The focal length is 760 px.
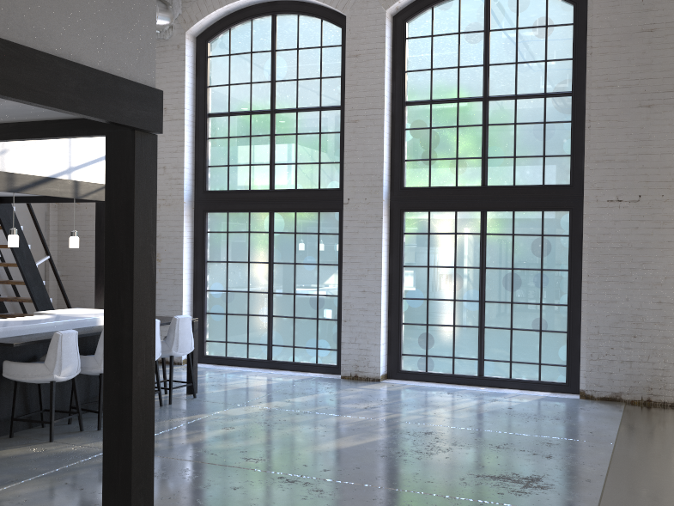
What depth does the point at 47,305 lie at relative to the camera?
34.2 feet

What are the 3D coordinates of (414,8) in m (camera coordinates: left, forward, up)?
(-1.00, 9.84, 3.16)

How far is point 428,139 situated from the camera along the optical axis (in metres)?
9.82

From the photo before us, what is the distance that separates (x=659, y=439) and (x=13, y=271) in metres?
8.89

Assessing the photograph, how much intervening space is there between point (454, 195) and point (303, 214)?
217cm

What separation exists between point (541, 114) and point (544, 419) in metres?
3.77

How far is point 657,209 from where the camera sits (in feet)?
27.6

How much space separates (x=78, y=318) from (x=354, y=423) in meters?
2.96

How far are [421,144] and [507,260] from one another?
187 cm

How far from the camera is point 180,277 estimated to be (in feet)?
35.9

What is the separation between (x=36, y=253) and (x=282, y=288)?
389 cm

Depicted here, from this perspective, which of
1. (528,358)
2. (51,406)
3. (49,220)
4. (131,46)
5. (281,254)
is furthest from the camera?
(49,220)

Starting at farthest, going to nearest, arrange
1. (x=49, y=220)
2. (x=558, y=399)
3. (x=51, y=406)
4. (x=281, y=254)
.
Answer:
(x=49, y=220) → (x=281, y=254) → (x=558, y=399) → (x=51, y=406)

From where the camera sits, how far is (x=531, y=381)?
9.22m

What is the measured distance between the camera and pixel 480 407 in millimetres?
8187

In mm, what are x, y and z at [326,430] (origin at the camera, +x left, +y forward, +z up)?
(95, 7081, -1657)

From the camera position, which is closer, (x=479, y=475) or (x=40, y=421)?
(x=479, y=475)

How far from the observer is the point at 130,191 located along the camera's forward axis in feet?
10.9

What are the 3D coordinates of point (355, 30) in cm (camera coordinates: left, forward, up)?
(-24, 988, 288)

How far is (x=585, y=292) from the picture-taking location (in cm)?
873

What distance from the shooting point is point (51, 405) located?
6.63m

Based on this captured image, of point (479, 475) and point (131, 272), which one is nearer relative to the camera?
point (131, 272)

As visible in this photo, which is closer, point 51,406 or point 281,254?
point 51,406
